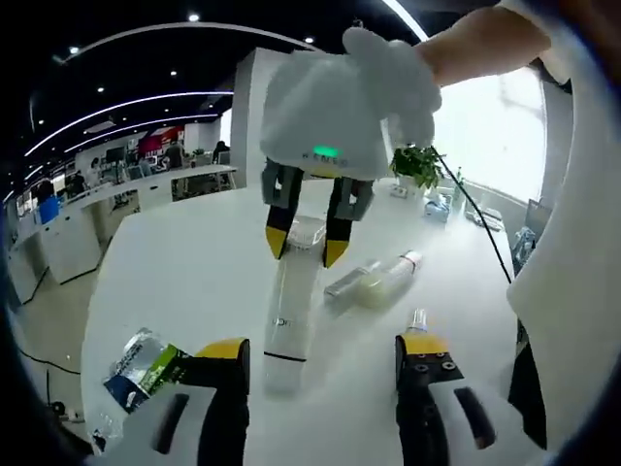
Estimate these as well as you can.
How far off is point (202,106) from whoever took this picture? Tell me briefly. The camera is separated from point (202,106) by 4.009 m.
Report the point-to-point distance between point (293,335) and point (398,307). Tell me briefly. The distance separating point (293,335) and point (398,307) is roughly 0.180 m.
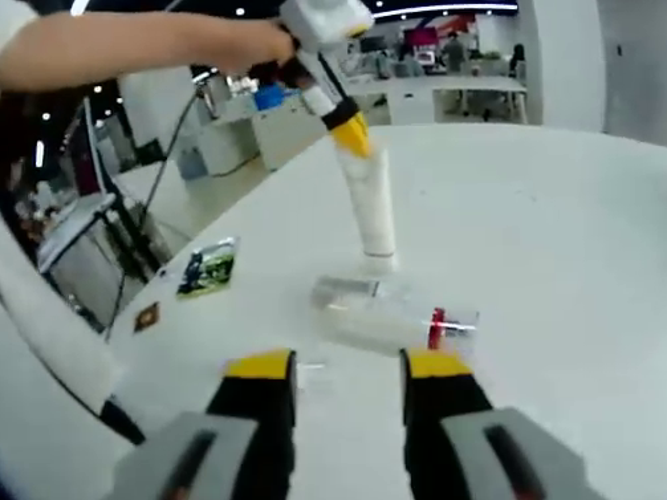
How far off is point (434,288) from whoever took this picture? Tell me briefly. The camera is separated from point (434,288) by 0.332 m.
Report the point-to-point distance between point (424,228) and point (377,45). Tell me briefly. The distance separating point (424,228) and point (377,45) is roughly 5.513 m.
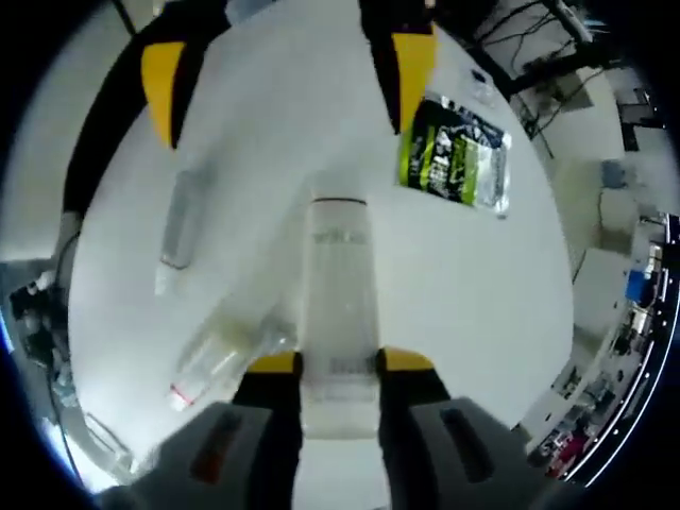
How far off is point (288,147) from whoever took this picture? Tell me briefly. The camera is separated from point (288,147) by 0.175 m.
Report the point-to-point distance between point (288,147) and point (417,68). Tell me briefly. The distance separating point (288,147) and point (417,68) is roughly 0.136 m.
